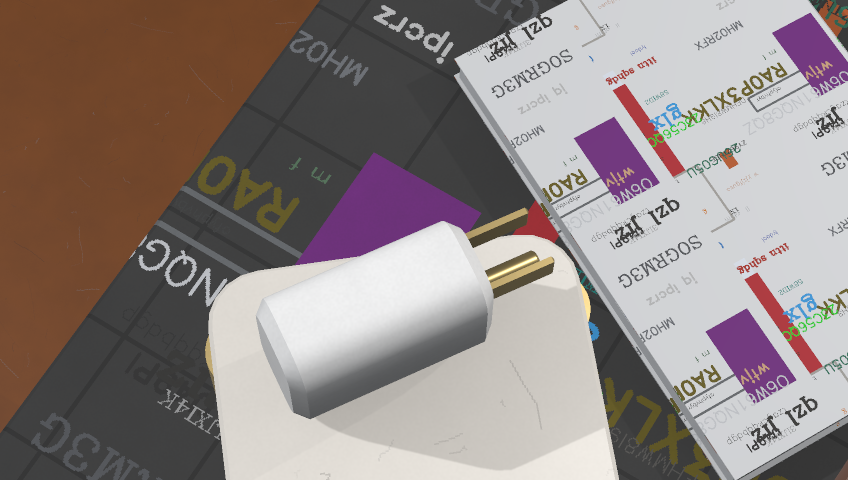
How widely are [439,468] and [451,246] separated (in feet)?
0.164

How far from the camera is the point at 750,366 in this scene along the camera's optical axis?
0.748 meters

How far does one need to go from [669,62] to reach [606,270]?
94mm

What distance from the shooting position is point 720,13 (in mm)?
807

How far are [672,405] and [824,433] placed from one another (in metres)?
0.057

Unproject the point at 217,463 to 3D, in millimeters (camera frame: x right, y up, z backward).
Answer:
(-77, -83, -748)

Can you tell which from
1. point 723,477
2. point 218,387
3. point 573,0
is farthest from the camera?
point 573,0

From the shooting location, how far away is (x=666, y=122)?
0.788 meters

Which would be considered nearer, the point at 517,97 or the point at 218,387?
the point at 218,387

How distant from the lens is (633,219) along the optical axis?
77.2cm

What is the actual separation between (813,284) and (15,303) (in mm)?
1008

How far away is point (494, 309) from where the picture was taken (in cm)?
45.3

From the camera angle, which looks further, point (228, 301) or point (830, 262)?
point (830, 262)

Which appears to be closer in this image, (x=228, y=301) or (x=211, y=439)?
(x=228, y=301)

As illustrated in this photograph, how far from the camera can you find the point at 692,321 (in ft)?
2.477

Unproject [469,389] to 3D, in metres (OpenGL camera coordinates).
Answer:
(0.010, -0.033, -0.446)

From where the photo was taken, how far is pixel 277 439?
1.447 feet

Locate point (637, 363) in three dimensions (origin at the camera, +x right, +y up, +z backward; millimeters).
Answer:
(81, -47, -764)

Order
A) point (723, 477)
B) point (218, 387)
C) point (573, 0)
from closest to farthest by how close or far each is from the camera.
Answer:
1. point (218, 387)
2. point (723, 477)
3. point (573, 0)

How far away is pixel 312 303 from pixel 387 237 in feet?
1.196

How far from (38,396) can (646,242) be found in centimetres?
23.8

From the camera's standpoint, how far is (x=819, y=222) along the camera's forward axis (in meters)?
0.771

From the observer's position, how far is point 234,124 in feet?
2.638
